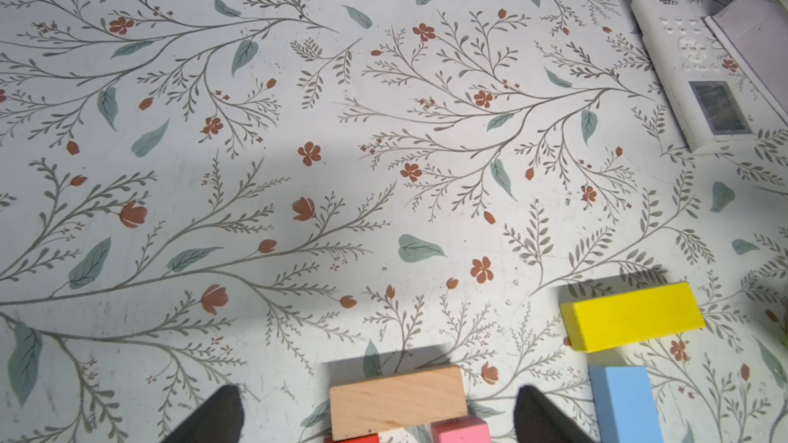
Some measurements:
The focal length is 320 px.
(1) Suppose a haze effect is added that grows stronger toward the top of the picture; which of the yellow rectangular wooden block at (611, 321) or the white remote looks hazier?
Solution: the white remote
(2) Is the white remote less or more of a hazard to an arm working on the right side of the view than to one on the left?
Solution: more
